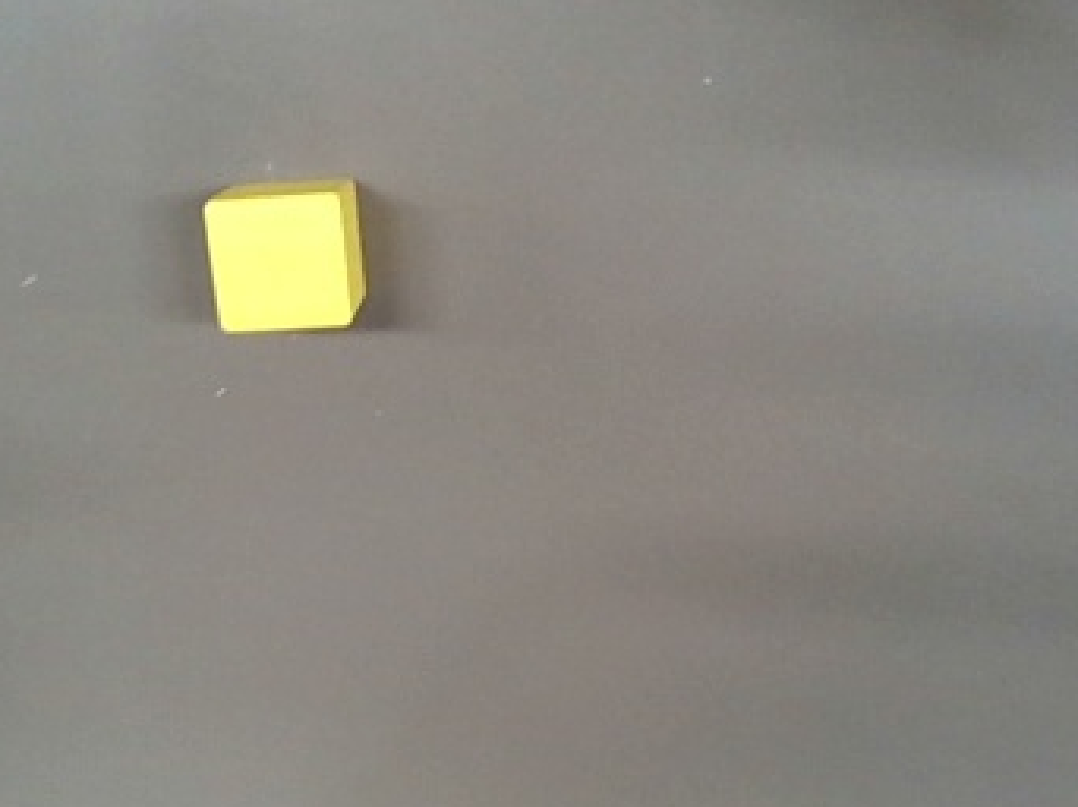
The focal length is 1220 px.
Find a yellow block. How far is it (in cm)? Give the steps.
Position in the image: (278, 238)
Endpoints: (281, 182), (289, 330)
Size in pixels = √((289 - 281)² + (330 - 182)²) = 148 px
Actual size ≈ 5.4 cm
Depth = focal length × actual size / size in pixels = 1220 × 5.4 / 148 = 44.5 cm
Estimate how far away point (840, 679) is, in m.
0.56
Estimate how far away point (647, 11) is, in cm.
46.1
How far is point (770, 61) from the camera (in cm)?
46.6
